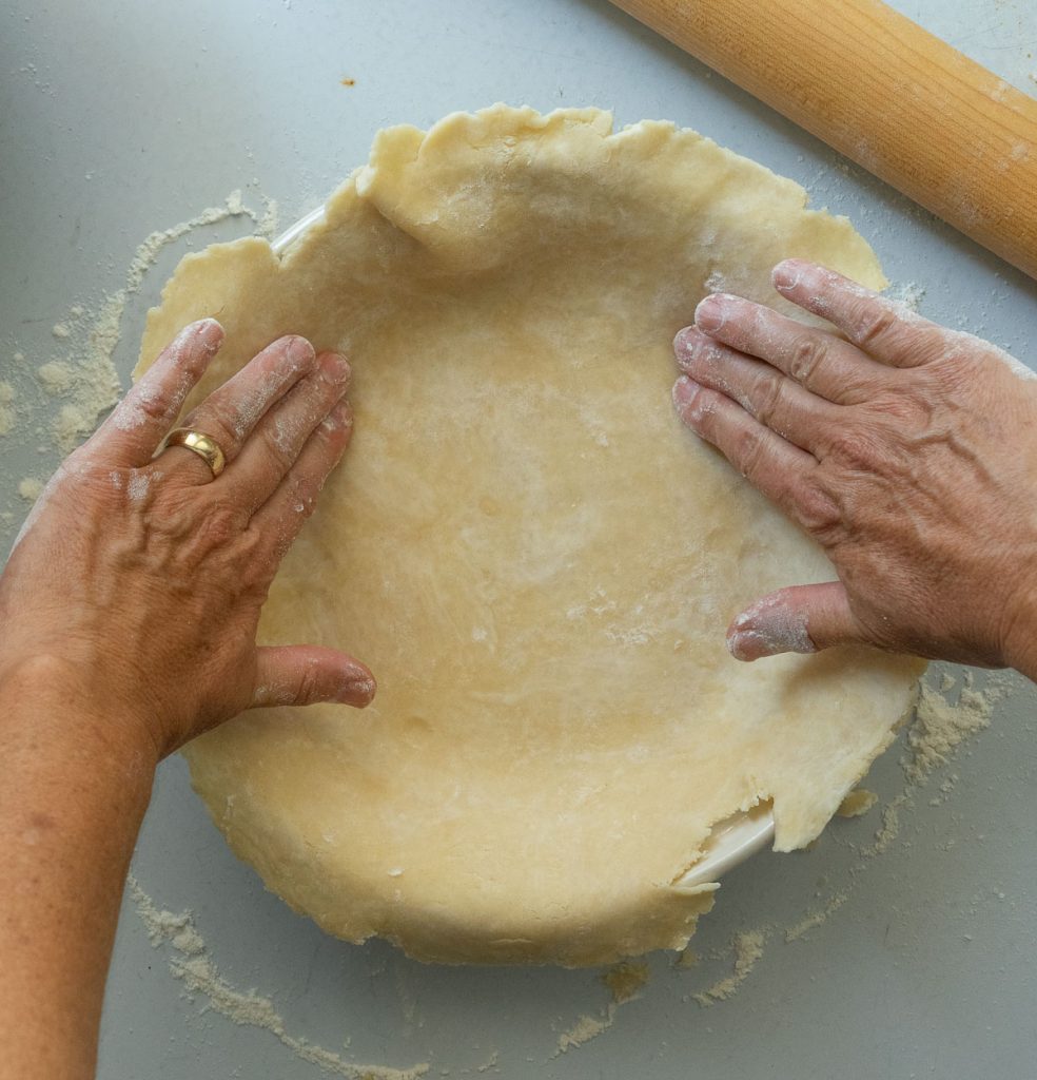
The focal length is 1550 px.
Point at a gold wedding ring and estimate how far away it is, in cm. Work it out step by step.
Pixel: (197, 447)
Edge pixels: (171, 431), (226, 463)
Apparent span = sqrt((226 - 171)^2 + (463 - 431)^2) = 64 px
Actual span ≈ 2.1 cm
Depth = focal length * actual span / apparent span = 1550 * 2.1 / 64 = 50.9 cm
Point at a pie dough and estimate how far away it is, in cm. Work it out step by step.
Pixel: (527, 546)
Edge pixels: (527, 113), (527, 961)
Apparent span = 961 - 113 = 848 px
Actual span ≈ 31.3 cm
Depth = focal length * actual span / apparent span = 1550 * 31.3 / 848 = 57.2 cm
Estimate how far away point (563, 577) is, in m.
0.585
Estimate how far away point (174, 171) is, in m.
0.621
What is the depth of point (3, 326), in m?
0.624
